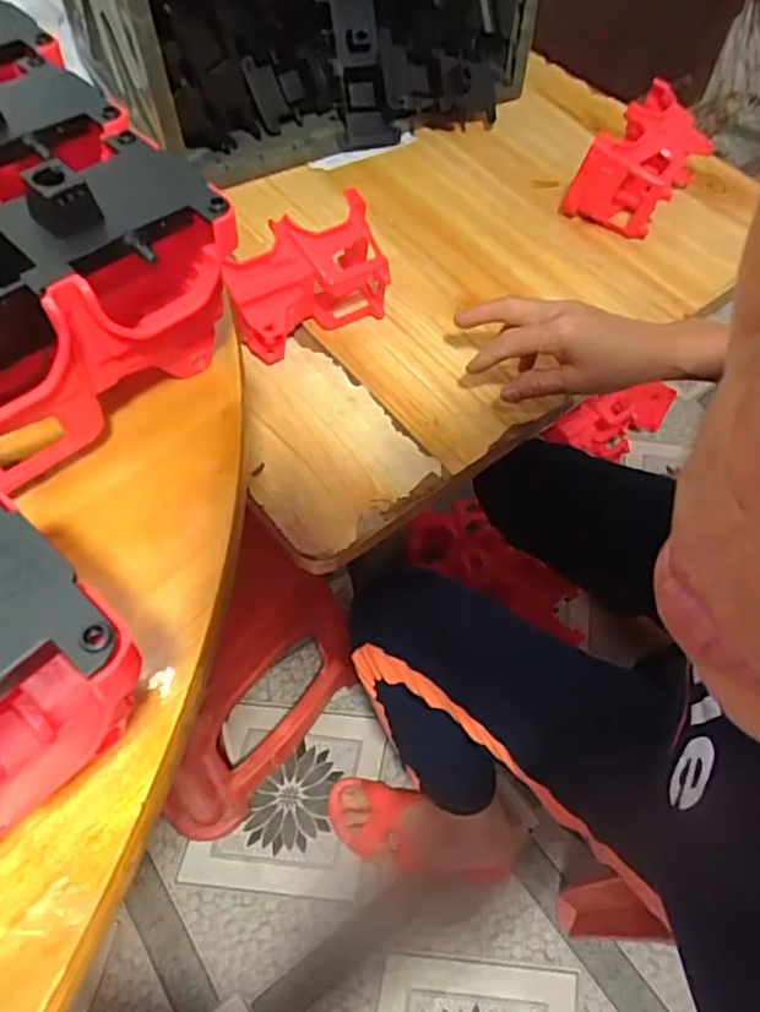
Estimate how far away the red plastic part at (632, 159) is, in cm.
70.0
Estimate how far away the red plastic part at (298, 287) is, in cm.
58.7
